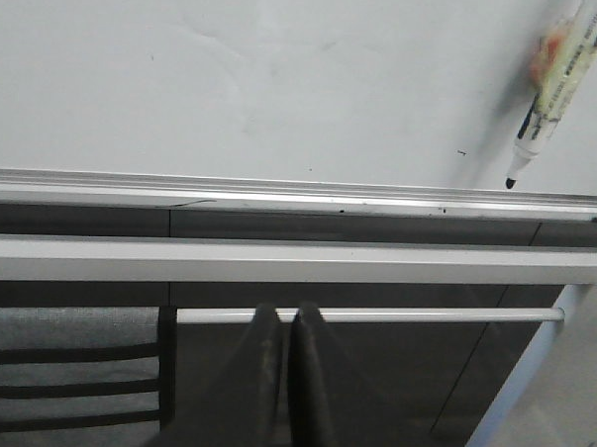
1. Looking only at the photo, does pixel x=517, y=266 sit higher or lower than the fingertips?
Higher.
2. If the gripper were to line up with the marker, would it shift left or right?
Right.
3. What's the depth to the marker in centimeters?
22.9cm.
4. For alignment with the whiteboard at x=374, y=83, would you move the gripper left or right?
Right.
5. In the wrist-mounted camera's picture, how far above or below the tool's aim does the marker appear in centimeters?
Up 5.6cm.
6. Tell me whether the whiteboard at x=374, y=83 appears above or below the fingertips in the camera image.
Above.
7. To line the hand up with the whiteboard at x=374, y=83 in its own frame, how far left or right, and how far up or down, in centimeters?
Right 4.6cm, up 4.0cm.
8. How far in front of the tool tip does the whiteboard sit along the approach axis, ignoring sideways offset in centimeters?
15.3cm.
